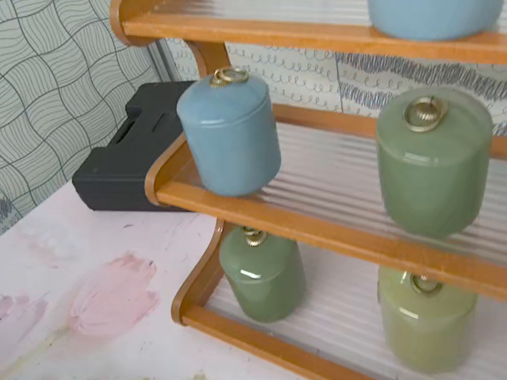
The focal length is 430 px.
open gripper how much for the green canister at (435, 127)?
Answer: roughly 0.070 metres
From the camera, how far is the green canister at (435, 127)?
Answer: roughly 0.267 metres
